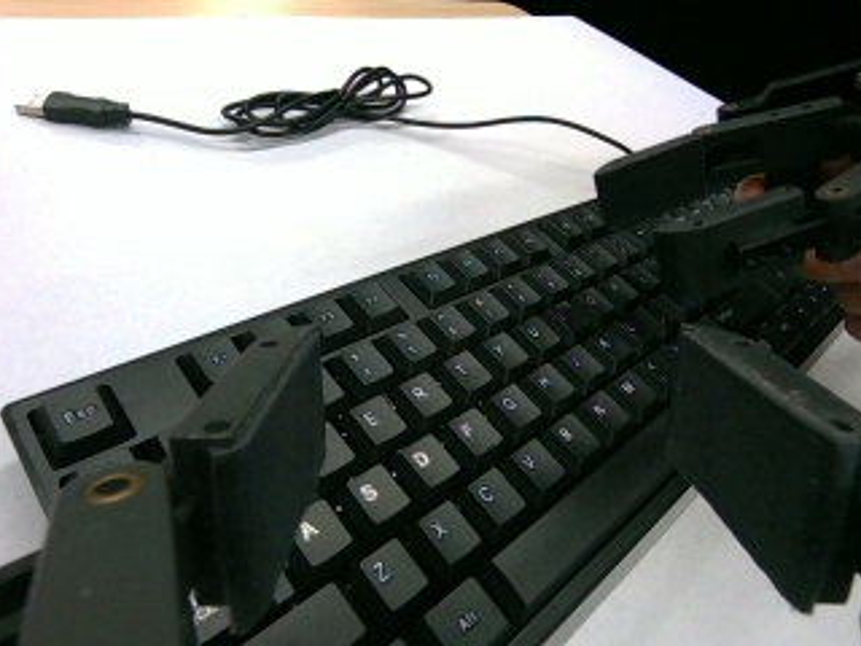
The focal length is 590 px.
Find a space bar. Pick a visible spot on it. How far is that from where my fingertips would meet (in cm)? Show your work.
Where the fingertips would meet: at (501, 361), depth ≈ 11.4 cm
Space bar: at (536, 563), depth ≈ 15.6 cm
Ahead = object depth − fingertip depth = 15.6 − 11.4 = 4.2 cm
Right of the fingertips ≈ 1.3 cm
Down from the fingertips ≈ 5.7 cm
Straight-line distance = √(ahead² + right² + down²) = √(4.2² + 1.3² + 5.7²) = 7.2 cm
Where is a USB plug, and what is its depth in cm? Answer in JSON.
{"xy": [57, 106], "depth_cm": 26.2}
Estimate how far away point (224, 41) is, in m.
0.372
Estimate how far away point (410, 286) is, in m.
0.221
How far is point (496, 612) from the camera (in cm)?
14.4
